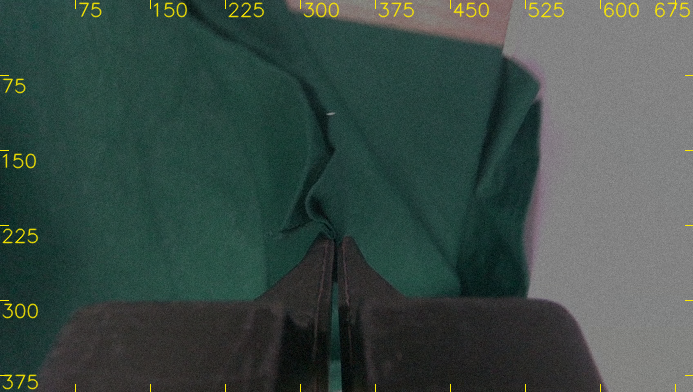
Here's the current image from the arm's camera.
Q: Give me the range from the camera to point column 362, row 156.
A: 227 millimeters.
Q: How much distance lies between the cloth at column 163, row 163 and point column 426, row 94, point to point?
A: 167 millimeters.
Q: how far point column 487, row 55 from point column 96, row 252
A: 274 millimeters.
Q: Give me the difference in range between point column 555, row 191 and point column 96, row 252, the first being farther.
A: 60 millimeters.
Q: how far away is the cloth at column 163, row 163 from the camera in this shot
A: 202 millimeters.
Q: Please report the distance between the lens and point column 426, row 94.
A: 231 millimeters.
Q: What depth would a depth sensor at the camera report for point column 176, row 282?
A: 221 millimeters.
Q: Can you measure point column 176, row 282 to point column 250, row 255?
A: 48 millimeters.
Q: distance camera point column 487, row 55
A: 233 millimeters.
